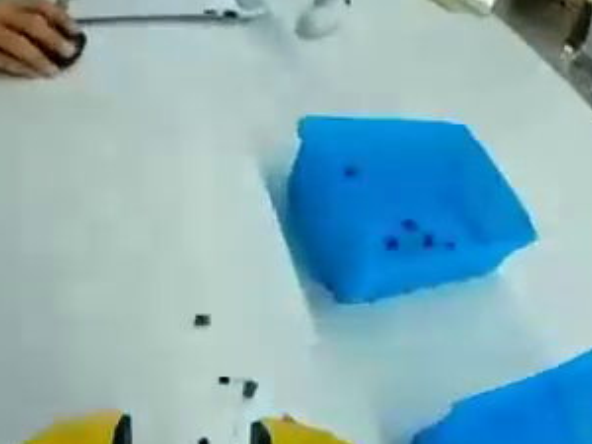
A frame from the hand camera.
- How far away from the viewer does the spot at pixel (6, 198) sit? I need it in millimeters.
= 227
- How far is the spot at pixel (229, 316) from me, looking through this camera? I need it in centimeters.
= 22.8
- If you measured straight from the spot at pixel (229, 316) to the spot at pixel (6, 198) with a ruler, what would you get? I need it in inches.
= 6.6
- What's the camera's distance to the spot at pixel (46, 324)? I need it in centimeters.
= 19.0
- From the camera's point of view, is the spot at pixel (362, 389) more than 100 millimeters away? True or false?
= True.
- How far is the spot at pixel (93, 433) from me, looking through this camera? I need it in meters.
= 0.080
